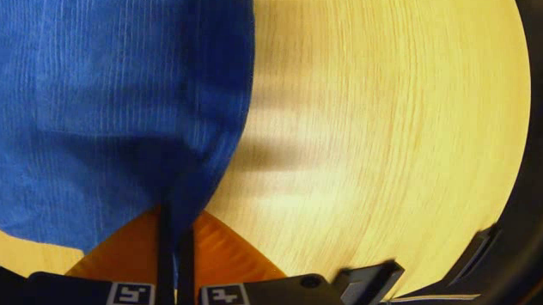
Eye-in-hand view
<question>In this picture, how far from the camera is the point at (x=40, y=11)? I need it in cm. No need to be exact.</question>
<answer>9 cm</answer>
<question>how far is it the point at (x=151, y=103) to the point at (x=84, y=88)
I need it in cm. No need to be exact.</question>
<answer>4 cm</answer>
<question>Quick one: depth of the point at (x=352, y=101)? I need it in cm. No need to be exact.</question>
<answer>15 cm</answer>
